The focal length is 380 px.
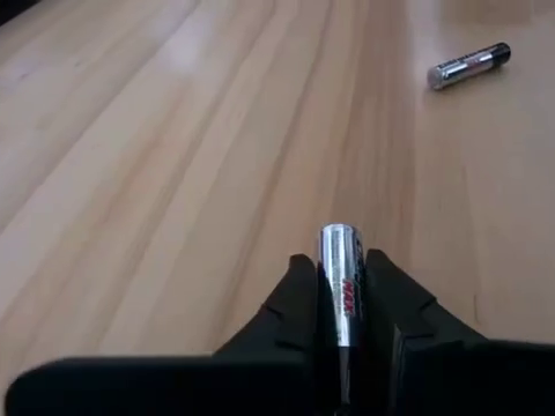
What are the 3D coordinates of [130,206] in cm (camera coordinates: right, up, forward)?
(-4.2, 0.0, 10.9)

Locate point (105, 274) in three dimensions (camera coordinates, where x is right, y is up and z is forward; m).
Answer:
(-0.044, -0.017, 0.096)

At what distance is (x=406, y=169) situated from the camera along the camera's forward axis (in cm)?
10.7

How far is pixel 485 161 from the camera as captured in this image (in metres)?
0.106

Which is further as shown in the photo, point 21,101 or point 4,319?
point 21,101

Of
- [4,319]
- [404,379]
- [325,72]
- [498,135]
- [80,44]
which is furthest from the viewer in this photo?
[80,44]

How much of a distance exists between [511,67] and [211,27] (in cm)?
12.2

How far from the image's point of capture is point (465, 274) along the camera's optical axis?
3.40 inches

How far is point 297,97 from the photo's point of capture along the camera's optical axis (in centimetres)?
13.1

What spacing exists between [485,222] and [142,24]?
16.6 cm

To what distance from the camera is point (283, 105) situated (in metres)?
0.129

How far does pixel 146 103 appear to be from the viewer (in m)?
0.138

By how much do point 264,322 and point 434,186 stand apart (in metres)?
0.064

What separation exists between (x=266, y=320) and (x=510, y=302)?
0.056 metres

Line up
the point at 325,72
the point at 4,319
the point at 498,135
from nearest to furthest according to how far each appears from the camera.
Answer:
the point at 4,319 → the point at 498,135 → the point at 325,72

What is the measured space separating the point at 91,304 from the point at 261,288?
0.136ft

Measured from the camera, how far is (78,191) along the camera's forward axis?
11.4 cm

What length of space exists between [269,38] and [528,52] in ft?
0.326

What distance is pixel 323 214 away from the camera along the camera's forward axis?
0.330ft

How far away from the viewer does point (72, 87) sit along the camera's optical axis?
0.489ft

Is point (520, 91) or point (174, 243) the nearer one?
point (174, 243)

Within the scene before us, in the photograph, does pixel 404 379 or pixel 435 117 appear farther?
pixel 435 117

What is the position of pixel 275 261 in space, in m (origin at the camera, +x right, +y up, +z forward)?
(0.000, -0.013, 0.093)
